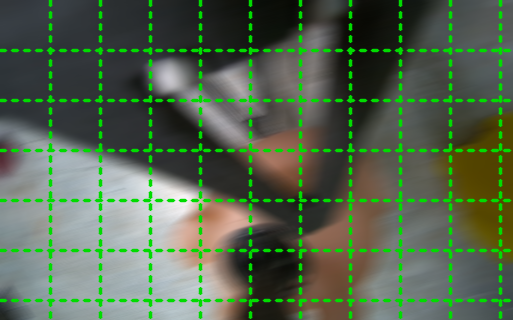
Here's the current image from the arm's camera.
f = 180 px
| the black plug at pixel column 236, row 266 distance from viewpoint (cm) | 8.9 |
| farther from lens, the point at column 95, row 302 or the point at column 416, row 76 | point at column 95, row 302 |
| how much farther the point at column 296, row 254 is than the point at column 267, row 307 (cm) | 2.2 |
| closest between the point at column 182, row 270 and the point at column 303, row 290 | point at column 303, row 290 |
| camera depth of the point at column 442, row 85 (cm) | 16.9 |
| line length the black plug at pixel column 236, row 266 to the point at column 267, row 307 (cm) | 2.9 |
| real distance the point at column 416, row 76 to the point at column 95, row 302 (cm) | 41.3 |
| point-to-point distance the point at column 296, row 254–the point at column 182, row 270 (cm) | 17.5 |
